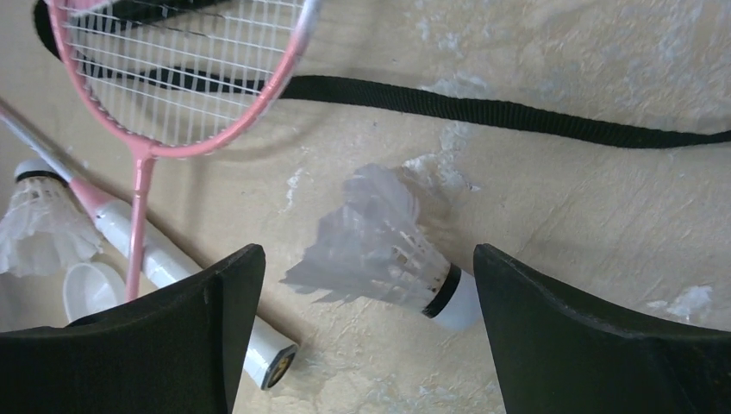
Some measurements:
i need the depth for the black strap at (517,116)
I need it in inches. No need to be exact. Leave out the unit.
6
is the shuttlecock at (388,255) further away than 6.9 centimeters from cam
Yes.
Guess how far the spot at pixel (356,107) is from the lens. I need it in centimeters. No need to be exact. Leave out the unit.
19
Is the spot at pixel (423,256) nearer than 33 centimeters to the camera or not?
Yes.
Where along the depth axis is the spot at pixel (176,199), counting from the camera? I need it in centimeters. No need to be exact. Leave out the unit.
25
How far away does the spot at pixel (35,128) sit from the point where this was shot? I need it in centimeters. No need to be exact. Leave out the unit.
30
